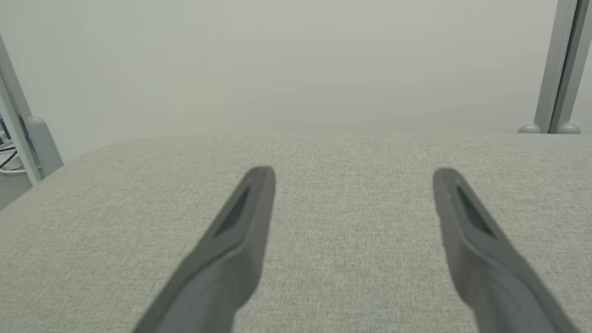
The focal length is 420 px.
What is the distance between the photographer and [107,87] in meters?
0.851

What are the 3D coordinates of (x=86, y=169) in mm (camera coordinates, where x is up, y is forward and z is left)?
(-2, 467, 214)

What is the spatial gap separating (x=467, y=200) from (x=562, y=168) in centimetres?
31.8

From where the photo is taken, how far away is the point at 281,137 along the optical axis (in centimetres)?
46.5

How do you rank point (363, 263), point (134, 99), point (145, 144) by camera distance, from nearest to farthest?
1. point (363, 263)
2. point (145, 144)
3. point (134, 99)

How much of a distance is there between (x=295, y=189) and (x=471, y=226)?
28.3 cm

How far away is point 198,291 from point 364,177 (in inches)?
11.79

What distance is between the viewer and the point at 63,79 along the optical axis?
865 millimetres

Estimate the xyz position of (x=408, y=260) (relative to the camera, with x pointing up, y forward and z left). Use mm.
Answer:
(-62, 267, -73)

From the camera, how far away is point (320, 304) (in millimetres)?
248

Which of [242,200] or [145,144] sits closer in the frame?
[242,200]

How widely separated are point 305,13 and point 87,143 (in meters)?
0.548

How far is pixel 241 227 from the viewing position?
87 mm

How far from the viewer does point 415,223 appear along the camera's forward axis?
29.7cm

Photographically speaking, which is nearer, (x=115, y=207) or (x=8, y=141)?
(x=115, y=207)

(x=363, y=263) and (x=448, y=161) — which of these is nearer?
(x=363, y=263)

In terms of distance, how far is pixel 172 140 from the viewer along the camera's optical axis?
50.0cm

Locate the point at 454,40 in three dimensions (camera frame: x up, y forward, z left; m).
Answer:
(0.207, 0.643, -0.259)

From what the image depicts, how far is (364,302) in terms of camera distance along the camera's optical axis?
0.802ft

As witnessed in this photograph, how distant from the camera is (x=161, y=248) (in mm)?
316

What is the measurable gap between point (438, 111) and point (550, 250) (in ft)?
1.618

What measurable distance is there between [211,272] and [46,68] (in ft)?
3.047

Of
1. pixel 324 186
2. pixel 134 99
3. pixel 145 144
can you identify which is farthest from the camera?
pixel 134 99
